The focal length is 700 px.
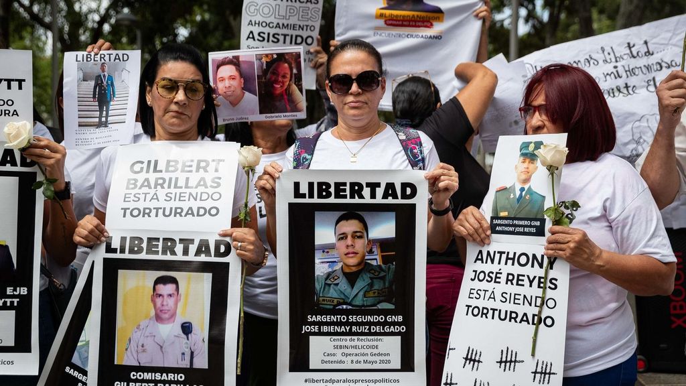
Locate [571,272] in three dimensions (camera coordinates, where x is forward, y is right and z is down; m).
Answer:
(2.75, 0.89, 0.31)

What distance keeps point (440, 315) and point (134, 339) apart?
1.42 meters

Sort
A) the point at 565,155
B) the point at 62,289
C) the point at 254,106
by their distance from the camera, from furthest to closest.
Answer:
the point at 254,106 > the point at 62,289 > the point at 565,155

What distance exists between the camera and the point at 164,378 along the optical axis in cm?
287

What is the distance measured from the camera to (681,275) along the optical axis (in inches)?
196

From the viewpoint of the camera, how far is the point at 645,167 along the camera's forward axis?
2.99 meters

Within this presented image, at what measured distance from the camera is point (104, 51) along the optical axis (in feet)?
11.6

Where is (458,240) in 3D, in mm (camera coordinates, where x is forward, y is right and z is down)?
(3021, 498, 203)

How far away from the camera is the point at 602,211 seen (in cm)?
267

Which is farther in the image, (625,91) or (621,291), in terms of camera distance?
(625,91)

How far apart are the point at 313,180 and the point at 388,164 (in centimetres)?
37

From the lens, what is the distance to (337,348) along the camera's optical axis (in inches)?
112

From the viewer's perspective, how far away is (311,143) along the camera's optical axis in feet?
10.3

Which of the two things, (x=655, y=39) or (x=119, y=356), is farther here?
(x=655, y=39)

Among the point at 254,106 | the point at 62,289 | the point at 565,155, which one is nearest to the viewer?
the point at 565,155

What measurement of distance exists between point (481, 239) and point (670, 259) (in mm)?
707

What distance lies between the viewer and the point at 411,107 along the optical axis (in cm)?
379

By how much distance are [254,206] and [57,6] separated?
34.2 feet

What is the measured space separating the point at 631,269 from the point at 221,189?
1671mm

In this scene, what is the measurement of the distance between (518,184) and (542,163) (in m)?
0.23

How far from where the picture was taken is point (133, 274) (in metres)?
2.93

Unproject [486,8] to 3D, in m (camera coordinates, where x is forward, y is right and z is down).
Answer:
(4.91, 1.00, -1.29)
